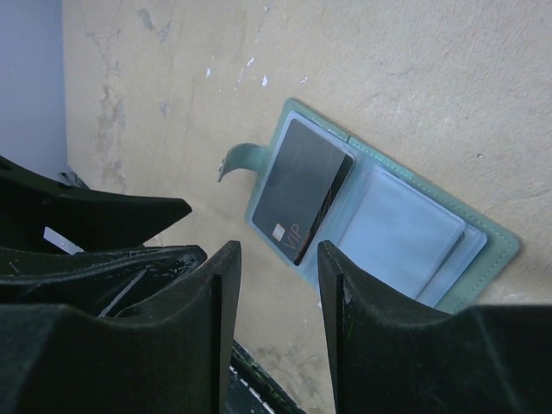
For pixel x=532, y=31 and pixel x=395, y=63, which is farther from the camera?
pixel x=395, y=63
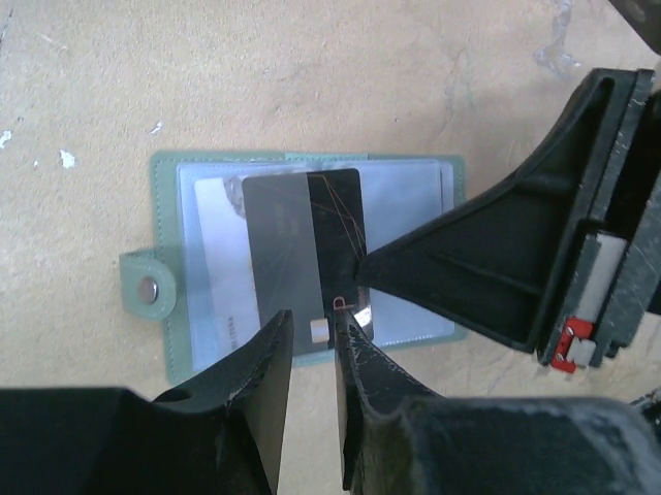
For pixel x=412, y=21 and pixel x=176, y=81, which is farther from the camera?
pixel x=412, y=21
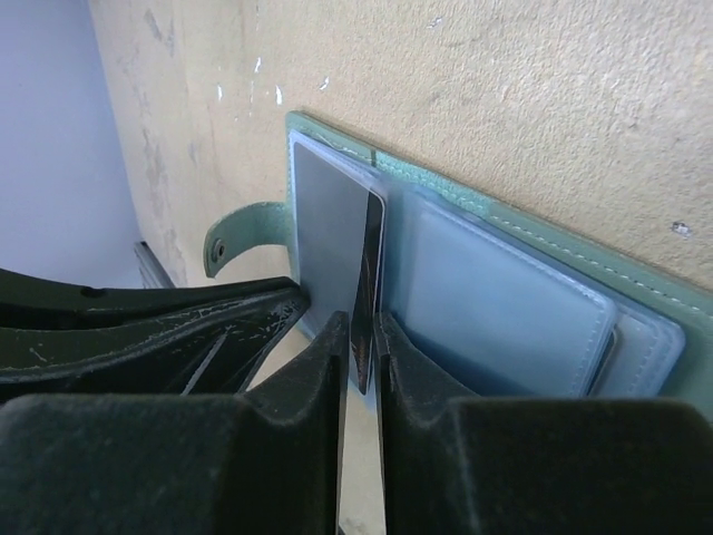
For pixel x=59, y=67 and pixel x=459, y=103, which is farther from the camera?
pixel x=59, y=67
